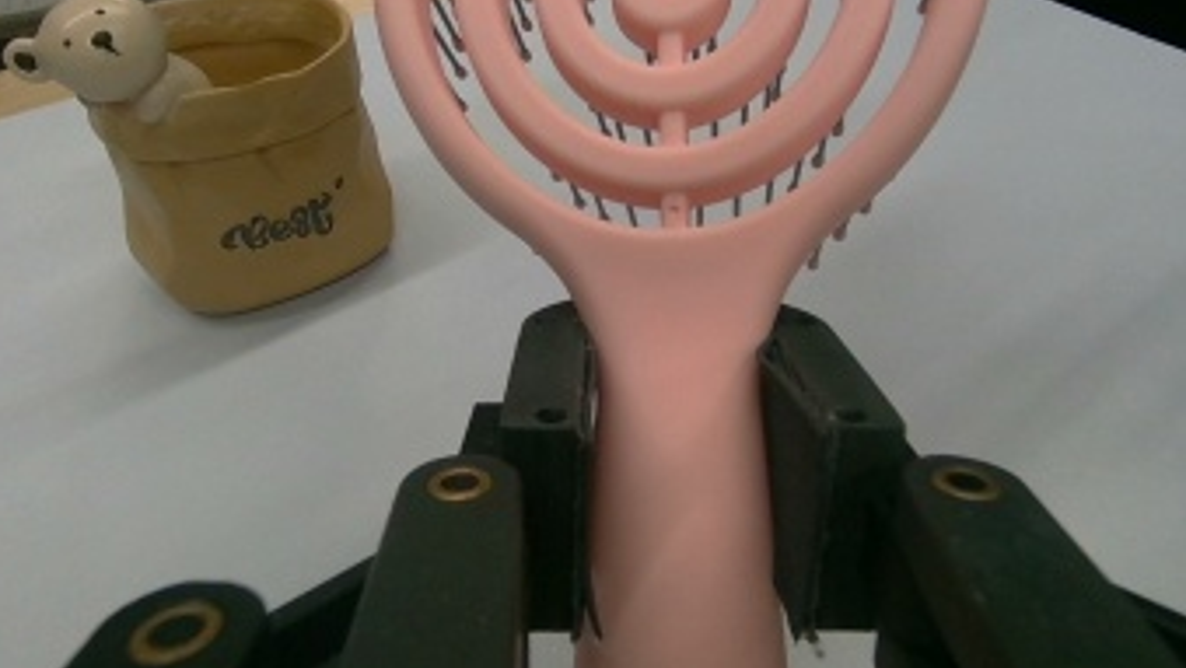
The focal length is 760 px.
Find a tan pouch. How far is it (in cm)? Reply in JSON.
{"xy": [260, 218], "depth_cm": 22.3}
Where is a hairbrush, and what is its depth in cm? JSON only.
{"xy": [676, 120], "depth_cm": 8.1}
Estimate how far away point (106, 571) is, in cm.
18.8
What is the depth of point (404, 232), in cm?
27.8
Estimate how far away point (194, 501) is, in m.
0.20
